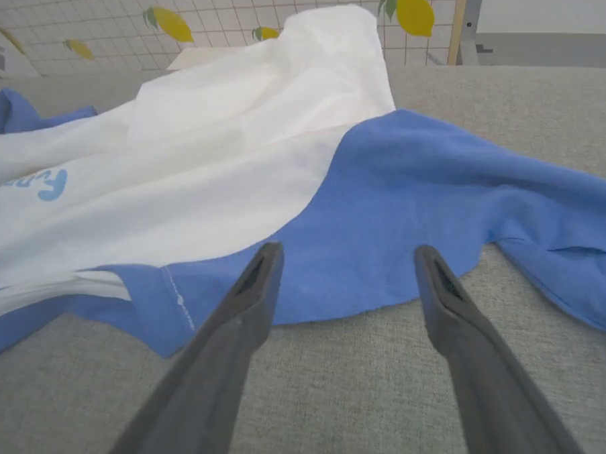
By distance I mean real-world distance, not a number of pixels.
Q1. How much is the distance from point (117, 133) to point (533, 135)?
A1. 11.7 in.

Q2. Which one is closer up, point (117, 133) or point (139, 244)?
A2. Point (139, 244).

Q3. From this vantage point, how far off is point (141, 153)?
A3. 8.9 in.

